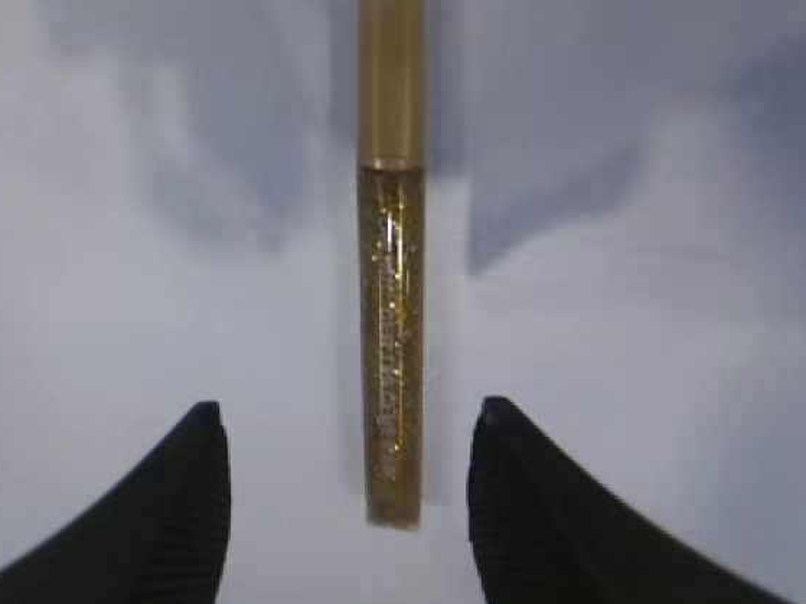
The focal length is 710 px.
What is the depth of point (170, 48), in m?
0.149
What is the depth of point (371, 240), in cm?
14.8
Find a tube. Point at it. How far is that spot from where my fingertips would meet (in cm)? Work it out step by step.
Where the fingertips would meet: at (345, 418), depth: about 12.1 cm
Tube: at (391, 255), depth: about 14.9 cm
Ahead = object depth - fingertip depth = 14.9 - 12.1 = 2.8 cm
Right of the fingertips: about 0.9 cm
Down from the fingertips: about -2.9 cm
Total distance = sqrt(ahead^2 + right^2 + down^2) = sqrt(2.8^2 + 0.9^2 + (-2.9)^2) = 4.1 cm
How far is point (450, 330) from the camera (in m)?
0.168
